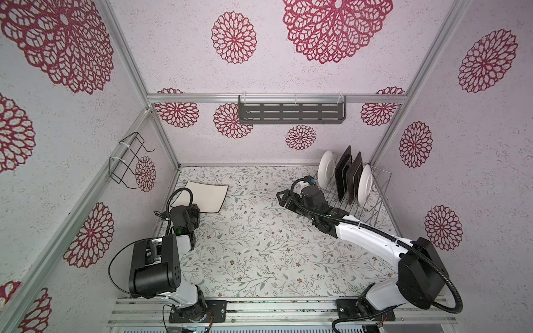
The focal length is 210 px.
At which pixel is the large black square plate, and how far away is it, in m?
(344, 162), 0.980 m
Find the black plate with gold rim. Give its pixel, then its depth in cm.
(353, 174), 93.2 cm
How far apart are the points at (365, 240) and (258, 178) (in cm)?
73.6
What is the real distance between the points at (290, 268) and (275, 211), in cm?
28.1
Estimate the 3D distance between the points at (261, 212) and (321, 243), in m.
0.320
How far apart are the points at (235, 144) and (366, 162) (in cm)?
81.1
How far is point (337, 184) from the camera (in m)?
0.959
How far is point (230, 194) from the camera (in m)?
1.109
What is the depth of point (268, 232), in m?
0.966
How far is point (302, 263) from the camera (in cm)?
87.6
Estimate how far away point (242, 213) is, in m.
1.025
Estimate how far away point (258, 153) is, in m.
1.228
